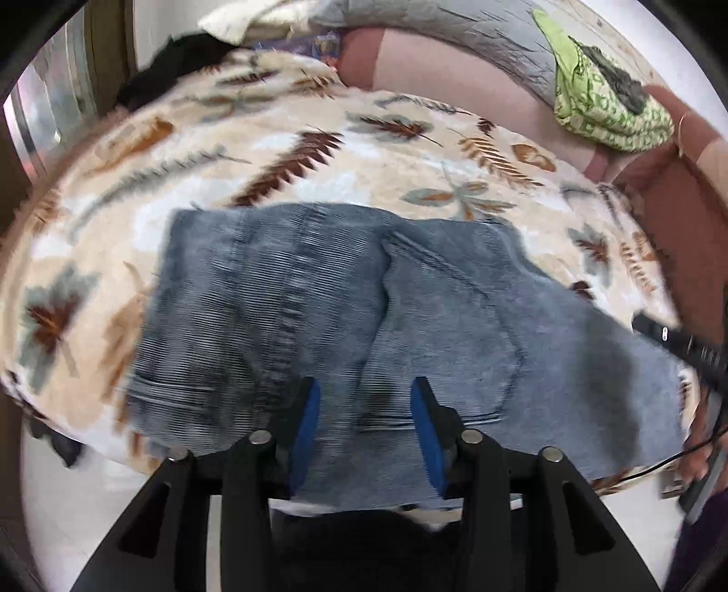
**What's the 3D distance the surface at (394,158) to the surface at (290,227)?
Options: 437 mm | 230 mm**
230 mm

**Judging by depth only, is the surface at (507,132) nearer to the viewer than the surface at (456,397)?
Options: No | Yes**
No

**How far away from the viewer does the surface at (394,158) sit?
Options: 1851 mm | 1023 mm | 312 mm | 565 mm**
312 mm

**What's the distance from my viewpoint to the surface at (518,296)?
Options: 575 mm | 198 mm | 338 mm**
198 mm

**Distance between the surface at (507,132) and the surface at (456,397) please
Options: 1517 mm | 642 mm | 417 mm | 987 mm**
642 mm

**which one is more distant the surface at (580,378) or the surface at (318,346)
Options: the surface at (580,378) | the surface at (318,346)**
the surface at (580,378)

